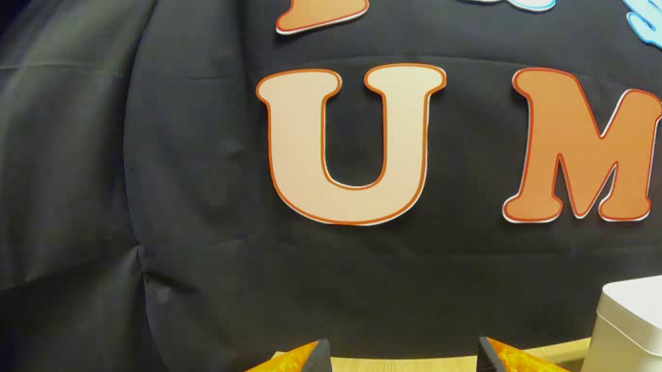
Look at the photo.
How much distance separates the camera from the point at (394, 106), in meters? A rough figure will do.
About 0.48 m
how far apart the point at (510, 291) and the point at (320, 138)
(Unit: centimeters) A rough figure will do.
About 49 cm
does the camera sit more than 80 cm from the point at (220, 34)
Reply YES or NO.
NO
